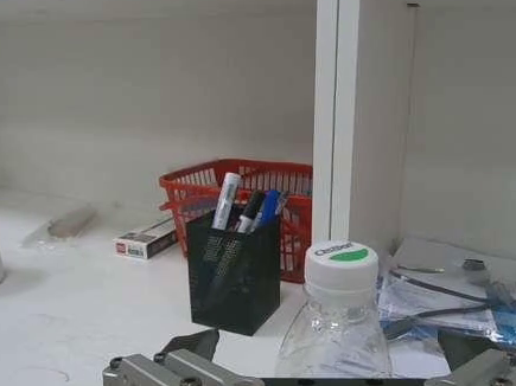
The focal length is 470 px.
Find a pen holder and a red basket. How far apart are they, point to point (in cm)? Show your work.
Pen holder: pixel (234, 267), depth ≈ 44.7 cm
Red basket: pixel (191, 187), depth ≈ 56.9 cm
Offset in the image plane ≈ 11.3 cm
Depth offset = 56.9 - 44.7 = 12.2 cm
Total distance = sqrt(offset in the image plane^2 + depth offset^2) = sqrt(11.3^2 + 12.2^2) = 16.6 cm
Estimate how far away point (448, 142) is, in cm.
61.8
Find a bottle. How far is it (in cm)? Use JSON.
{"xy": [333, 338], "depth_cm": 19.9}
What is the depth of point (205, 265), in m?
0.459
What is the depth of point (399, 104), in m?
0.568
